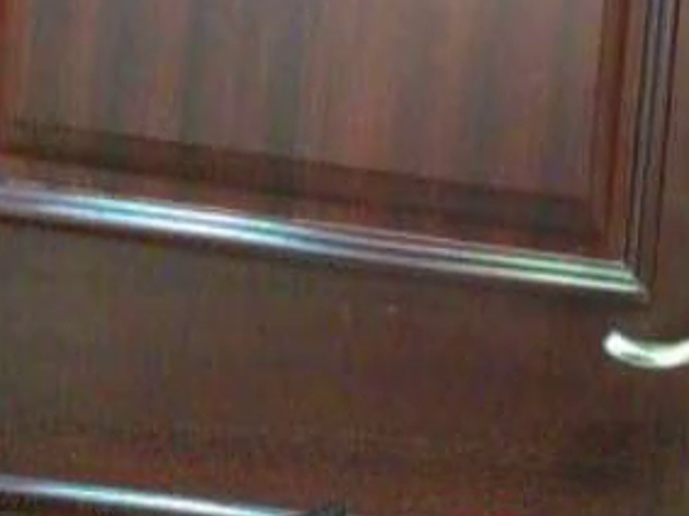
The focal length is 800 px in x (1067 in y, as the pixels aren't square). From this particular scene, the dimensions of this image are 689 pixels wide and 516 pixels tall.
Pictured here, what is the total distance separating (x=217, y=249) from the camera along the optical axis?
1.692 ft

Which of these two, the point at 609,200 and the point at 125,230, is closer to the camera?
the point at 609,200

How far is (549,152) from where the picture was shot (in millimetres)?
484

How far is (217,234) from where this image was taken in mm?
516

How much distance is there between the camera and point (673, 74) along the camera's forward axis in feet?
1.541

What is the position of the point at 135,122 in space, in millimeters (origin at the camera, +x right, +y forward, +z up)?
(-124, 522, 63)

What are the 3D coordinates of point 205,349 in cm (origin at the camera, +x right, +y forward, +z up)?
(-8.3, 51.9, -4.2)

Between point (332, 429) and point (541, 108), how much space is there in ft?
0.657

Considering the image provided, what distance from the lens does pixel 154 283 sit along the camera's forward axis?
52.2cm

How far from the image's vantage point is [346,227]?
50.4 centimetres

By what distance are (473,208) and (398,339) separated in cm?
7.8

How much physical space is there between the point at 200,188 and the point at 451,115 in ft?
0.521

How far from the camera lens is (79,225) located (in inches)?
20.77

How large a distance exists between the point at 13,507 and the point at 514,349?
0.321m

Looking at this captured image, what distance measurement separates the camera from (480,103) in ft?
1.606

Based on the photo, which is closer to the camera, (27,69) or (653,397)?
(653,397)

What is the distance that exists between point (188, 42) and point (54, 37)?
3.18 inches

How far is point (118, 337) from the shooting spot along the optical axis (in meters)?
0.527

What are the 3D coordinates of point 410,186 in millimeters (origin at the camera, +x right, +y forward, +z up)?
(43, 498, 34)

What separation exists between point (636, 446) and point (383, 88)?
0.233 meters
